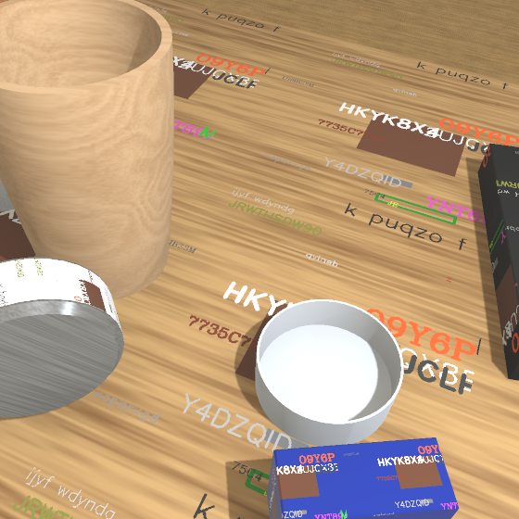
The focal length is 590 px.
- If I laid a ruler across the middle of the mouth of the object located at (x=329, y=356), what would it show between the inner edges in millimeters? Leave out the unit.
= 74
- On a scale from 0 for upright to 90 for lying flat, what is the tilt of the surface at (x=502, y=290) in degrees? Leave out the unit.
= 0
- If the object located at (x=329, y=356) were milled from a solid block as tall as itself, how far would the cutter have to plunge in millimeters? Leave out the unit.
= 22
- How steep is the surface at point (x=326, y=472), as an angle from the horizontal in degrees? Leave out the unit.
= 0
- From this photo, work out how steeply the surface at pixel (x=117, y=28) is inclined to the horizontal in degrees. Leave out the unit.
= 89
